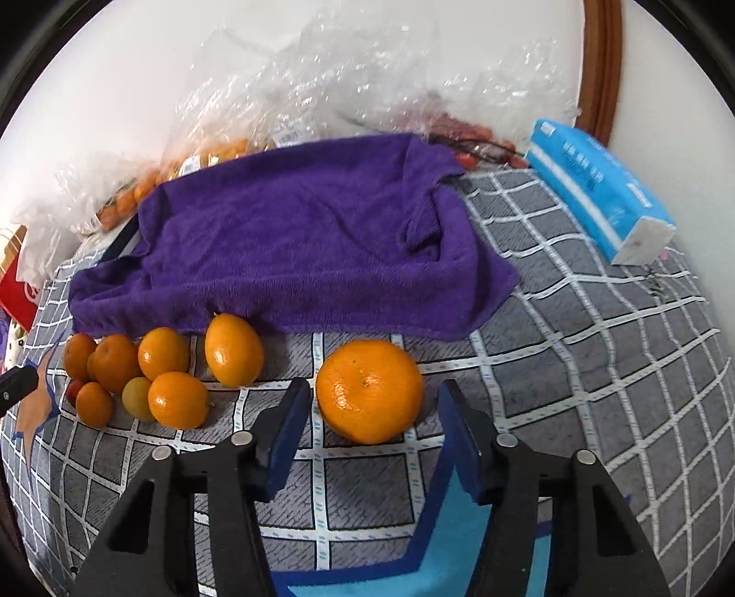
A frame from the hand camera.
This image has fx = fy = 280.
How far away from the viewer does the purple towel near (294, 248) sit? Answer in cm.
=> It's about 19.3 cm away.
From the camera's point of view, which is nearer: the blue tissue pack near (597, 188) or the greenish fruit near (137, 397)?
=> The greenish fruit, by the look of it.
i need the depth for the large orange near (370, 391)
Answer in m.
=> Estimated at 0.098 m.
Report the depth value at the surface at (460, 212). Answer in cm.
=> Somewhere near 15.6 cm.
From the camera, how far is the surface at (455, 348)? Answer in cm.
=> Approximately 13.7 cm.
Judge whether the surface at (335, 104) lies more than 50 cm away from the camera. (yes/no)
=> No.
